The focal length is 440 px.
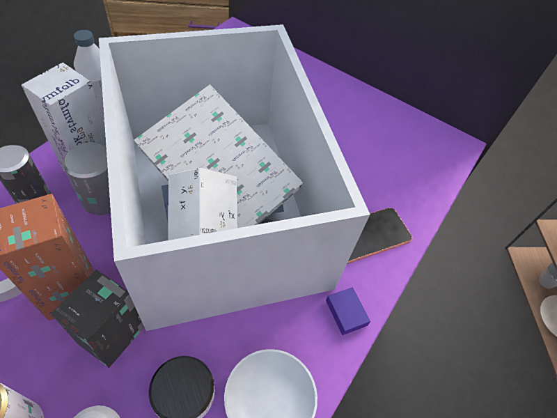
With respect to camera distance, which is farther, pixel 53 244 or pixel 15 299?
pixel 15 299

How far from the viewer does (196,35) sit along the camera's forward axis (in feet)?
2.321

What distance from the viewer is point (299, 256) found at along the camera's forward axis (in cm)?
57.8

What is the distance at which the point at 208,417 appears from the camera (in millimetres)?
589

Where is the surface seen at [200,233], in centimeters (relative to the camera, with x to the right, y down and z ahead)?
(-10.1, 3.2, 56.9)

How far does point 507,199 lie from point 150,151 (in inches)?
69.27

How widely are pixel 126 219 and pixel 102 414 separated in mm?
238

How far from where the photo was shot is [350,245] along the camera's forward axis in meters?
0.592

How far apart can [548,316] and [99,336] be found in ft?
5.409

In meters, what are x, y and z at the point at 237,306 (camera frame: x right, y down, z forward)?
(-0.062, 0.149, 0.664)

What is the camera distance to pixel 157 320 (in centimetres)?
62.7

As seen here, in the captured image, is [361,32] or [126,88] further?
[361,32]

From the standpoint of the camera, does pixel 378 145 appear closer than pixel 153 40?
No

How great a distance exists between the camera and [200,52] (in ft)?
2.403

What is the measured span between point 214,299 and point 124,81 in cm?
40.3

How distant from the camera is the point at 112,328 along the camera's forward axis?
55.9cm

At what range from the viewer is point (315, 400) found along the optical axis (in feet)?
1.932
